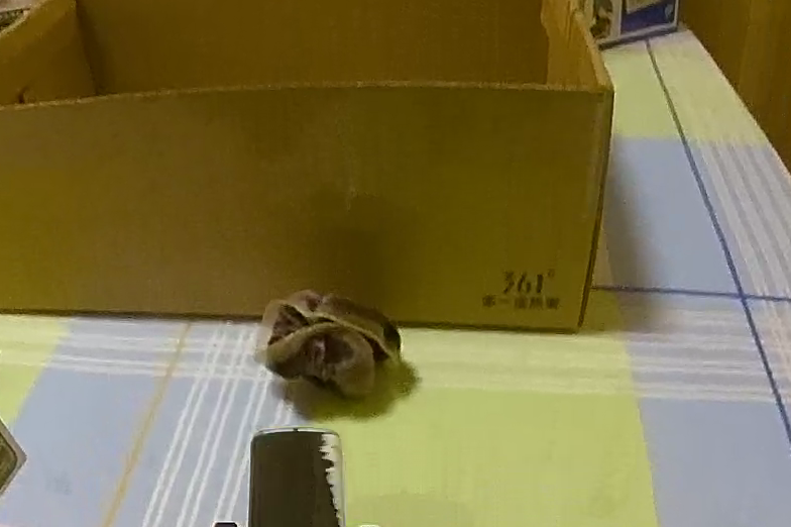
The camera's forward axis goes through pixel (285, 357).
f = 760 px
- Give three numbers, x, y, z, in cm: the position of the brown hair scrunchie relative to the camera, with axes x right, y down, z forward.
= (1.5, -0.6, 31.7)
